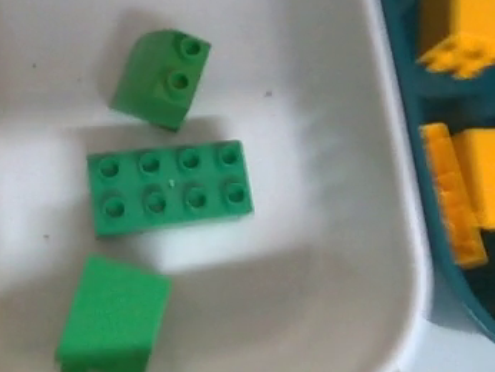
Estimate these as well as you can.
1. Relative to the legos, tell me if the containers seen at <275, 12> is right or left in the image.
right
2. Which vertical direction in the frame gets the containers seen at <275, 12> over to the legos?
down
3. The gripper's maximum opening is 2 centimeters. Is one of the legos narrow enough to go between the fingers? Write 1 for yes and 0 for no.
0
